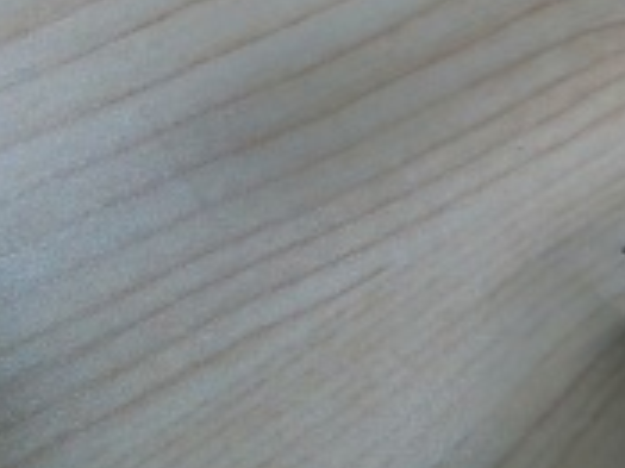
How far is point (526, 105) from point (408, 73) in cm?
1.7 centimeters
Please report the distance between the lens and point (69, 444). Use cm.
8.9 centimeters
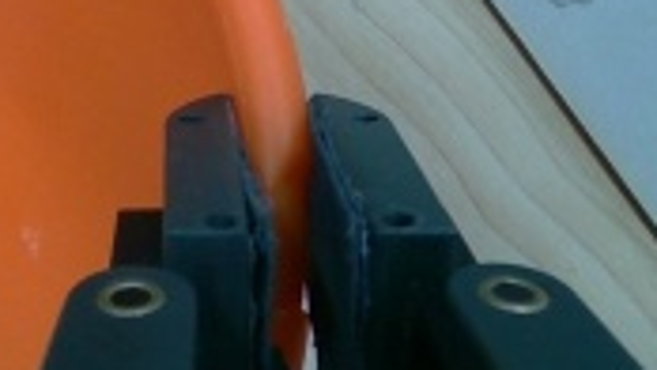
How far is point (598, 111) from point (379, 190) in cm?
14.9 centimeters
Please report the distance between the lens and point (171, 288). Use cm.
7.4 centimeters
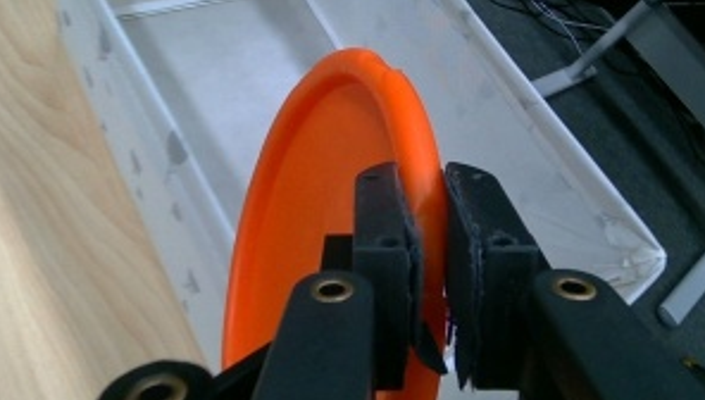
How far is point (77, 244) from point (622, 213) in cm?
42.7 centimeters
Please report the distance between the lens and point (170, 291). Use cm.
43.4 centimeters
